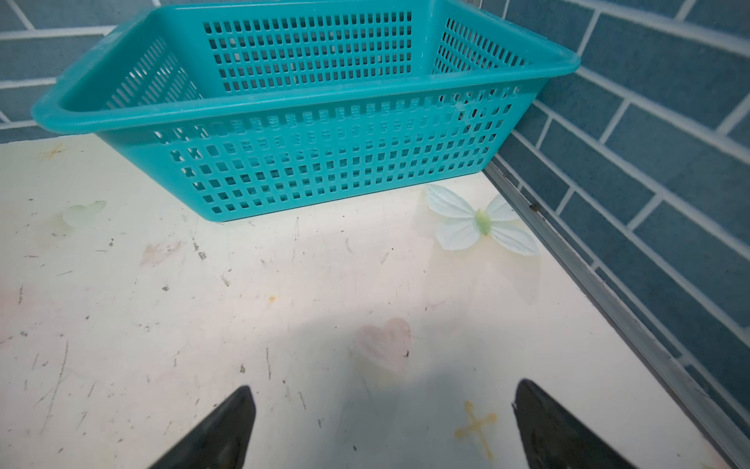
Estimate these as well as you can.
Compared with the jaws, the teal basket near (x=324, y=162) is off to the left.
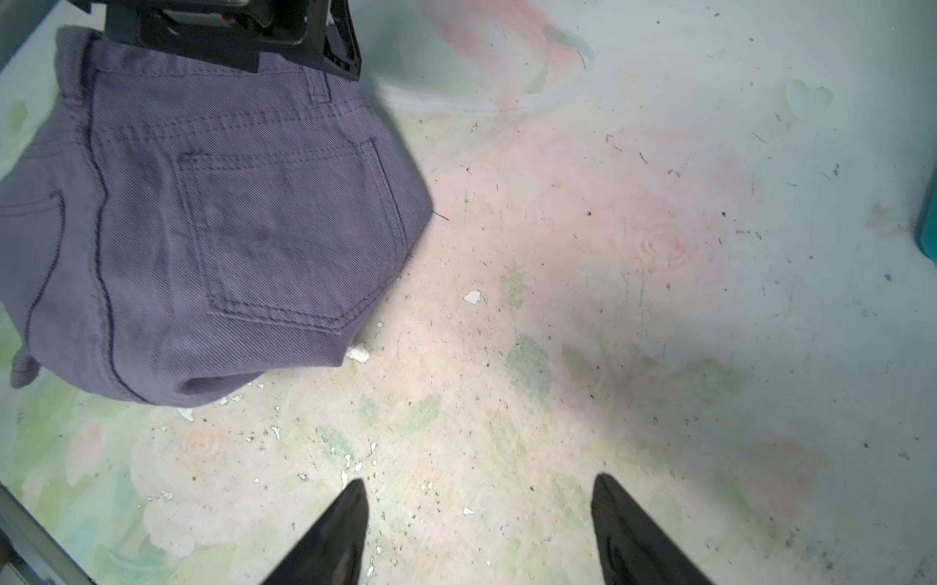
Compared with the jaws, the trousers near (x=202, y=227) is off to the left.
